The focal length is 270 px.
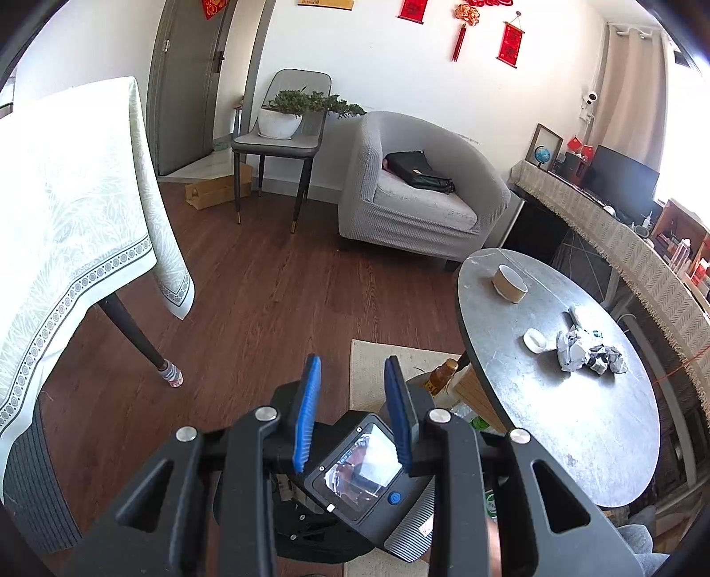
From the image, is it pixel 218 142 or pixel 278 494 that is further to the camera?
pixel 218 142

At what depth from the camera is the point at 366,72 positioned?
1154 millimetres

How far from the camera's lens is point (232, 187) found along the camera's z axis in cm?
142.5

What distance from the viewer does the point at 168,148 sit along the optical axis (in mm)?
1575

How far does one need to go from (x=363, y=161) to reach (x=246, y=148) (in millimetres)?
551

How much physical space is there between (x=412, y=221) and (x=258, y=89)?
4.013 feet

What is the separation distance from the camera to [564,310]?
0.349 m

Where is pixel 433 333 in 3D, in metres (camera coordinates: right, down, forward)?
(0.309, 0.149, 1.009)

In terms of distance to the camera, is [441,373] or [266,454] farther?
[441,373]

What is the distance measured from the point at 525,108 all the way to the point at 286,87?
4.812ft

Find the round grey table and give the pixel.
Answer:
(577, 435)

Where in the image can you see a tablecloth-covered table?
[66, 222]

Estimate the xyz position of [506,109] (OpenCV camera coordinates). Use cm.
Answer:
(95.4, -114.6, 120.6)

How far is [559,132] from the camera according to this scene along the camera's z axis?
1207 mm

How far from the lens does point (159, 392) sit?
1.910ft

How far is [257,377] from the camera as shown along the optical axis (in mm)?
714

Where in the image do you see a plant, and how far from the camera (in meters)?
[290,101], 0.954 meters

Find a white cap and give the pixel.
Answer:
(534, 341)

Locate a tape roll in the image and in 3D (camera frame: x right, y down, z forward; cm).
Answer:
(510, 282), at (20.6, -1.6, 31.5)

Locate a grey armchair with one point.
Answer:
(417,199)

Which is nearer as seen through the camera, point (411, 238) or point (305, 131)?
point (411, 238)

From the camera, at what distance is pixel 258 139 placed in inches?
43.07

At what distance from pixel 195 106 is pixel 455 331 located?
2.563 meters
